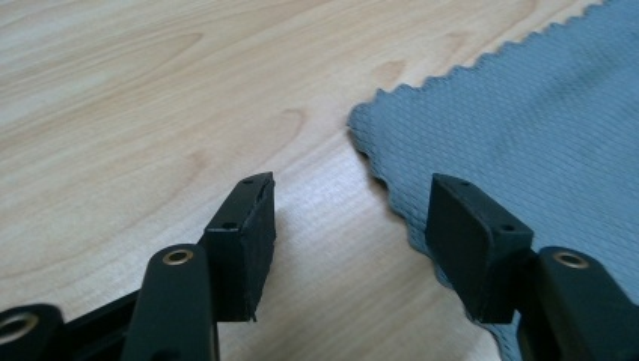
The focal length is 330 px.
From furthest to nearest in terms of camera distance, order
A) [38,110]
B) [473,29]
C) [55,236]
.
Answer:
[473,29]
[38,110]
[55,236]

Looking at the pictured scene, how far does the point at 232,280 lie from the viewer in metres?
0.069

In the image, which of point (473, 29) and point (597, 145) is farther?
point (473, 29)

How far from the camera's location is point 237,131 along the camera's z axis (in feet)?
0.414

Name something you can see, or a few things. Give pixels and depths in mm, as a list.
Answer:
- cloth (543,113): 129 mm

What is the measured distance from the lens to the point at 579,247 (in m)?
0.106

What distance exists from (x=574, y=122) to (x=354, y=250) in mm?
102

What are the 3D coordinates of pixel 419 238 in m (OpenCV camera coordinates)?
(0.033, 0.019, 0.107)

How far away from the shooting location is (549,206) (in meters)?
0.112

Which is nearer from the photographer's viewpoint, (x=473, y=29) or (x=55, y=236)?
(x=55, y=236)

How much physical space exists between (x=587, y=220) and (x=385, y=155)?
0.071 metres

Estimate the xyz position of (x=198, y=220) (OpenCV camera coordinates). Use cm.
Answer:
(-4.0, 1.4, 11.0)

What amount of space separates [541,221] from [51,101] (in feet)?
0.628

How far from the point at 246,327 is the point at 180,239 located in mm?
36

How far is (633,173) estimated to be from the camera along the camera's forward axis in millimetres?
118

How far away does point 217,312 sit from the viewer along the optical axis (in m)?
0.071

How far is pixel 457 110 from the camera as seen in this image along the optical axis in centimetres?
13.1

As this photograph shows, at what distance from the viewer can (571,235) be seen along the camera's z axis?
10.8cm
